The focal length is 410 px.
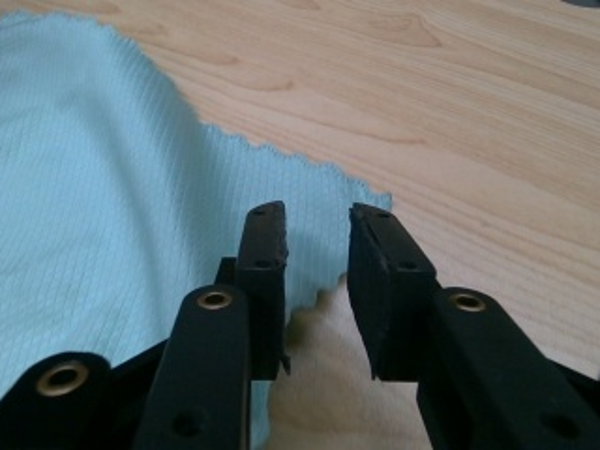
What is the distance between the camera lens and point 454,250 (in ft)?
0.482

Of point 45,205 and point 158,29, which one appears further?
point 158,29

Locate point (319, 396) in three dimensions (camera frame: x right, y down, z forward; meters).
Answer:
(0.006, 0.052, 0.123)

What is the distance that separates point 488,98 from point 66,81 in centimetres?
20.0

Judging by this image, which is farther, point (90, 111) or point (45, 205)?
point (90, 111)

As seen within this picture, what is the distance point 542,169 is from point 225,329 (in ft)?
0.501

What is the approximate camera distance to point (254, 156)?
16.9 centimetres

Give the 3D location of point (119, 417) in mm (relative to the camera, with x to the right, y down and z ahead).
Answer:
(-25, 27, 56)

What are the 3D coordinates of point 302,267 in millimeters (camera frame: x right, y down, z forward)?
(1, 14, 134)

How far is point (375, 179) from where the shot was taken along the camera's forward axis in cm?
16.3

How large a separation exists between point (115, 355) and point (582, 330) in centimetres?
14.4

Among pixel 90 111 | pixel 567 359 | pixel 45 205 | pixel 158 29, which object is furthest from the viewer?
pixel 158 29

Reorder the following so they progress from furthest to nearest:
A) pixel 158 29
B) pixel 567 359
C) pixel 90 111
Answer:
1. pixel 158 29
2. pixel 90 111
3. pixel 567 359

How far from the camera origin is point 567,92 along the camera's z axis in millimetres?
185

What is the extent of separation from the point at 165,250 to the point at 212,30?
0.464ft

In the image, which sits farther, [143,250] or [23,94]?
[23,94]

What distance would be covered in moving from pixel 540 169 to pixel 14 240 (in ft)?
0.678

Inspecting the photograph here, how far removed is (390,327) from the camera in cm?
7.3

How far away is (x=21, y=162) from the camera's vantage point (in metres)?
0.171

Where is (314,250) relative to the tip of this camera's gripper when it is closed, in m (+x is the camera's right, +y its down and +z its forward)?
(0.000, 0.002, 0.027)

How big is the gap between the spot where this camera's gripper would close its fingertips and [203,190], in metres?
0.058

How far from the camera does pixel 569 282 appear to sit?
141 millimetres

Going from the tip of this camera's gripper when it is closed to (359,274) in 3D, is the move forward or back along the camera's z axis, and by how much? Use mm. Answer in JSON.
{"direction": "back", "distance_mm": 20}

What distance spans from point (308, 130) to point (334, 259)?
66mm

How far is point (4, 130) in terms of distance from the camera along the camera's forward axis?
0.590 ft

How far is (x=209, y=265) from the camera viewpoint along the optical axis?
0.409ft

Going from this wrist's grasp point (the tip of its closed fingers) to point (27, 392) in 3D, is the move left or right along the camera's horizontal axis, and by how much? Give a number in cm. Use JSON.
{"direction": "left", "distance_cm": 4.1}
